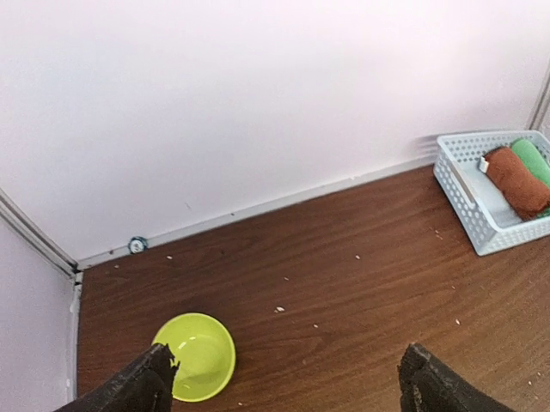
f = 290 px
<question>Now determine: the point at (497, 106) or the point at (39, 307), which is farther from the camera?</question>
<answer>the point at (497, 106)</answer>
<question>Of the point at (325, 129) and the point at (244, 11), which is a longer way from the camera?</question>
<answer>the point at (325, 129)</answer>
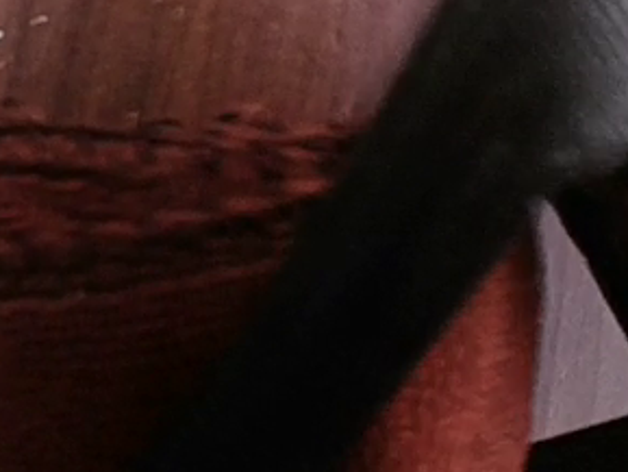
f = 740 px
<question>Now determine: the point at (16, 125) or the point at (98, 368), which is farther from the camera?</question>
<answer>the point at (16, 125)</answer>
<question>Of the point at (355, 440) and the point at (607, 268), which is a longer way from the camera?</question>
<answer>the point at (607, 268)</answer>
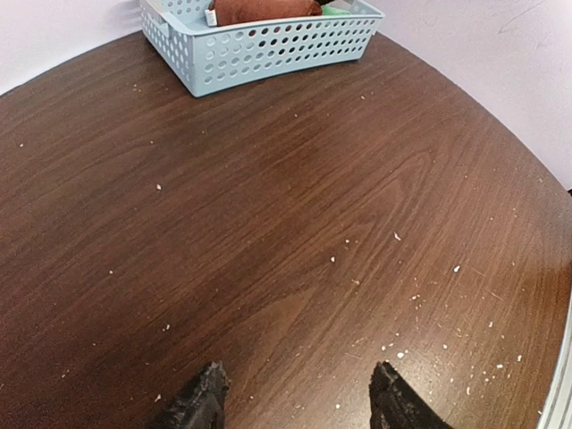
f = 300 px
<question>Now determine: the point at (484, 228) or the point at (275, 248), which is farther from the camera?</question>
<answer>the point at (484, 228)</answer>
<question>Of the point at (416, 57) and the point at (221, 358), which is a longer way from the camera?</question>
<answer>the point at (416, 57)</answer>
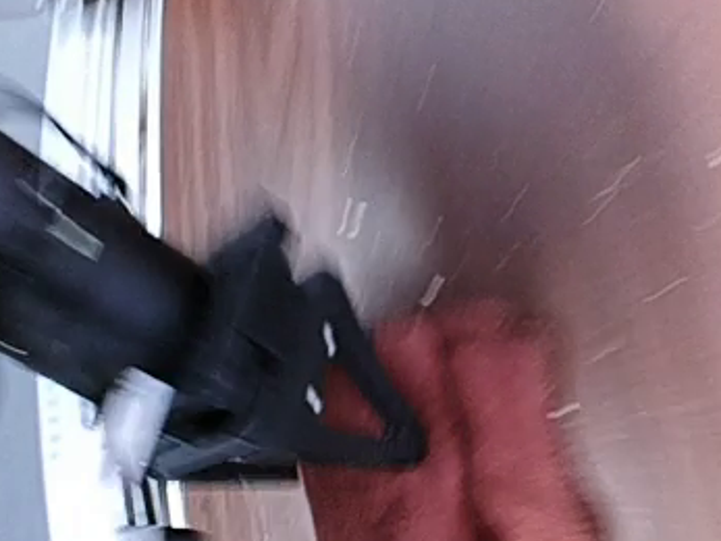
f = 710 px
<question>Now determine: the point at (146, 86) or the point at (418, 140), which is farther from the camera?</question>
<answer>the point at (146, 86)</answer>
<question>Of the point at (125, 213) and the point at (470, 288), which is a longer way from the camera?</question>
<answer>the point at (470, 288)</answer>
